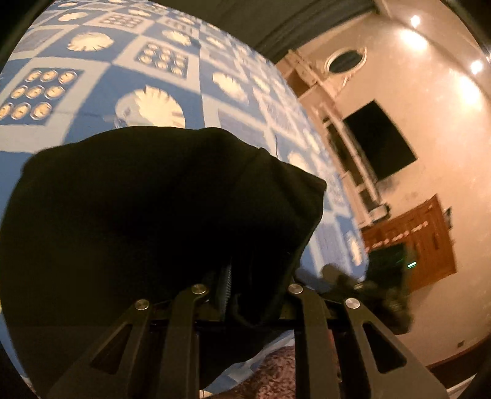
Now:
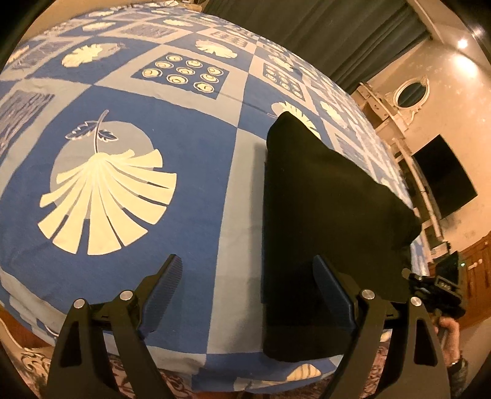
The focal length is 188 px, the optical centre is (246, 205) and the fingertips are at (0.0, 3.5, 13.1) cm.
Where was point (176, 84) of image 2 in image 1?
[17, 120]
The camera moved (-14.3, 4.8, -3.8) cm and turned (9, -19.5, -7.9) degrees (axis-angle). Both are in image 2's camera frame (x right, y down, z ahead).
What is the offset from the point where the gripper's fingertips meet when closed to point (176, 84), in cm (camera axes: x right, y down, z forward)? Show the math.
In image 1: (17, 120)
Lens distortion: too large to triangulate
Depth by eye ≈ 22.6 cm
Right of the camera ≈ -10.7 cm
Down from the camera ≈ -18.3 cm
Offset = (right, down, depth) - fingertips = (-10.7, -18.3, 22.6) - (0.0, 3.5, 13.1) = (-10.7, -21.8, 9.5) cm
Would the fingertips close on that exact spot? no
